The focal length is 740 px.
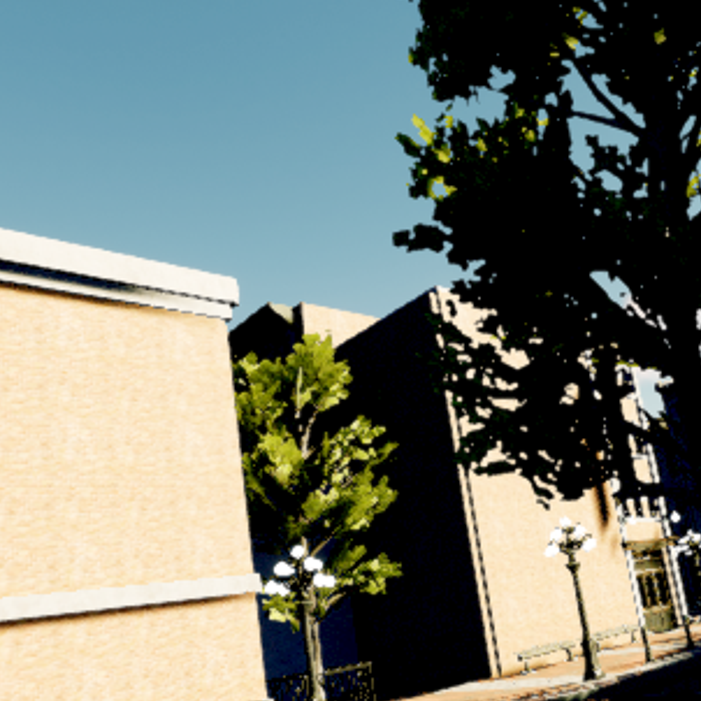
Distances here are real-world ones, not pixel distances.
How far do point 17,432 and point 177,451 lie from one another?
2965 millimetres

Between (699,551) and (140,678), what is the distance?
36.3m

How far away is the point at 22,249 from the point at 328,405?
861 cm

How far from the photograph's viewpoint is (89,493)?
15.2 m

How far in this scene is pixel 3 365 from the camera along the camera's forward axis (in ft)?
50.1

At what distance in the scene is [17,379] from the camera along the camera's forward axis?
50.2ft

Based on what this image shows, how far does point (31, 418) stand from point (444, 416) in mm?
11235

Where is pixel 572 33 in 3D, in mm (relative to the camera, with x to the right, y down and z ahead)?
(2037, -2769, 6894)

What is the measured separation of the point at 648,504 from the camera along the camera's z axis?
26.8 meters

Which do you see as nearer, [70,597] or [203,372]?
[70,597]

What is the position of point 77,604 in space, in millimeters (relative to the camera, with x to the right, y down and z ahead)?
(-4863, 4764, 14112)

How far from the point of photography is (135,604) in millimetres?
14650

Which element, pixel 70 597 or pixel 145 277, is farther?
pixel 145 277

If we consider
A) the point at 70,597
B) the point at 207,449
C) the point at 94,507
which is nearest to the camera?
the point at 70,597

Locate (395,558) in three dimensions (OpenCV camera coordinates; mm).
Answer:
(1519, 6765, 23231)

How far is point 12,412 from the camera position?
15015 mm

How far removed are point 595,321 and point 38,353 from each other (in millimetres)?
12697

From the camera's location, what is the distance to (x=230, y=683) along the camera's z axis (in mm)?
15099

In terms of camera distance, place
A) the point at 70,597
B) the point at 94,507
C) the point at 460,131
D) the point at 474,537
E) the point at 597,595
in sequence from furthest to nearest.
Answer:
1. the point at 597,595
2. the point at 474,537
3. the point at 94,507
4. the point at 70,597
5. the point at 460,131

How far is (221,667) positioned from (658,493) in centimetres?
1171

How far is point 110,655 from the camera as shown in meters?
14.1

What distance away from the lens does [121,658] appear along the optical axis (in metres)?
14.2

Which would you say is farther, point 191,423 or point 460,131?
point 191,423
